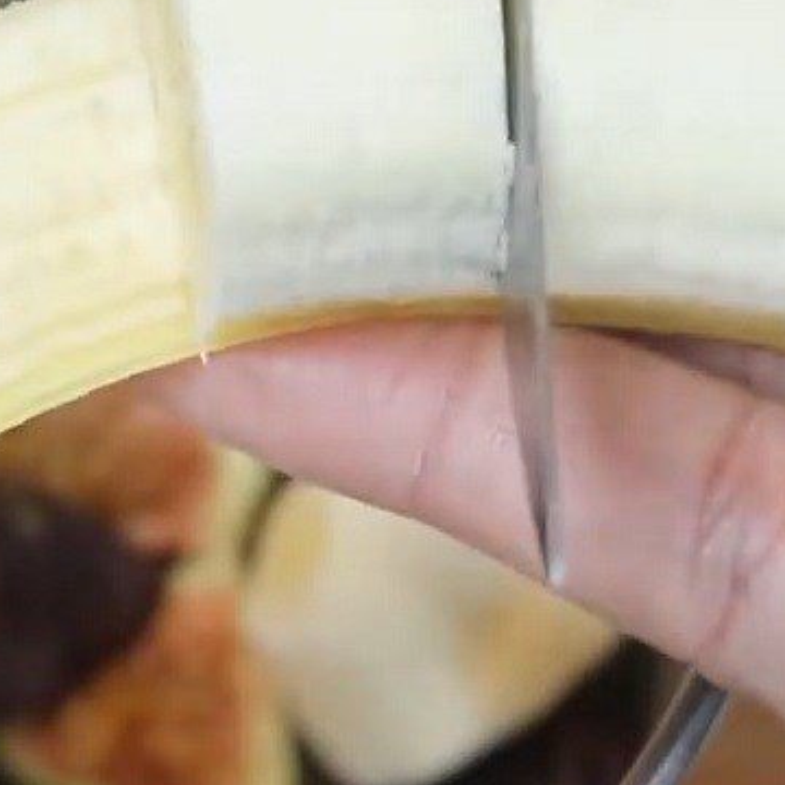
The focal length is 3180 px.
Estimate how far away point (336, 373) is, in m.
0.27
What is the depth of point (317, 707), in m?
0.32
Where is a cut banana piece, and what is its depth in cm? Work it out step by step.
Pixel: (406, 642)
Endpoints: (254, 576), (554, 703)
Size in pixels = √((554 − 254)² + (703 − 576)²) = 326 px
Real size ≈ 3.2 cm
Depth = focal length × real size / size in pixels = 3180 × 3.2 / 326 = 31.2 cm
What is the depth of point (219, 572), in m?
0.33
